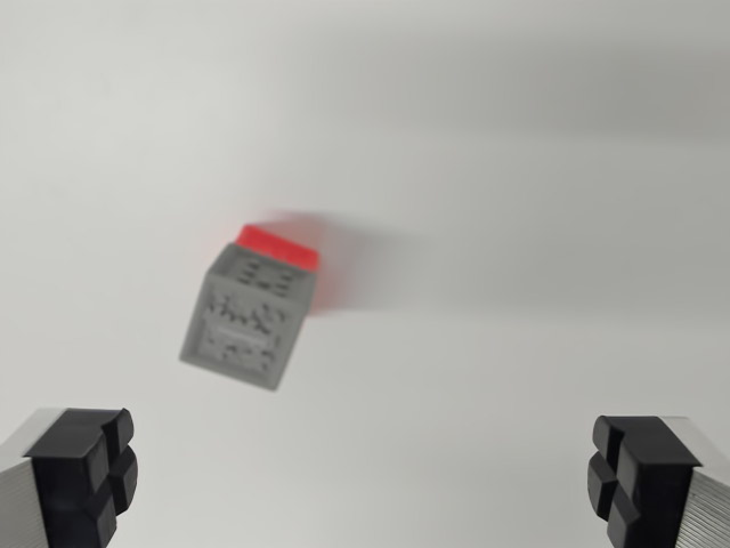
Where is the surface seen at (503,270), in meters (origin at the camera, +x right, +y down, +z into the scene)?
(0.091, -0.004, 0.405)

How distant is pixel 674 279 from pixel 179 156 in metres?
0.348

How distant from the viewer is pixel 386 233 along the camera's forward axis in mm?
395

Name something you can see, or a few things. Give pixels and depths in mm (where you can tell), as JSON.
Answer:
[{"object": "grey cube", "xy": [245, 319], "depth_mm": 305}, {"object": "red cube", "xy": [284, 251]}]

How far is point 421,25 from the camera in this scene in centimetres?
35.2

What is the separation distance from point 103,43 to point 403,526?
0.416 meters

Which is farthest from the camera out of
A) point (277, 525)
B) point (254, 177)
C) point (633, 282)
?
point (277, 525)

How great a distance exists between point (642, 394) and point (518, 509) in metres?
0.137

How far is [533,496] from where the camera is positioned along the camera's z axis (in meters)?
0.470

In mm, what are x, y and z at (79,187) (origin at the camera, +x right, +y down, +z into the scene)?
(-194, -58, 384)

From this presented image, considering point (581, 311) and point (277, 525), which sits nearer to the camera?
point (581, 311)

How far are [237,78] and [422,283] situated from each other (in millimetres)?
181

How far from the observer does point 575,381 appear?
43.5 centimetres

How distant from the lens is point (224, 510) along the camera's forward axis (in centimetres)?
47.3

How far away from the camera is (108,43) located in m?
0.354

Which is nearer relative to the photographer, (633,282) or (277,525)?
(633,282)

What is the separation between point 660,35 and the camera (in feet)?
1.164

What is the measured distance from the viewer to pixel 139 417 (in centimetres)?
44.2
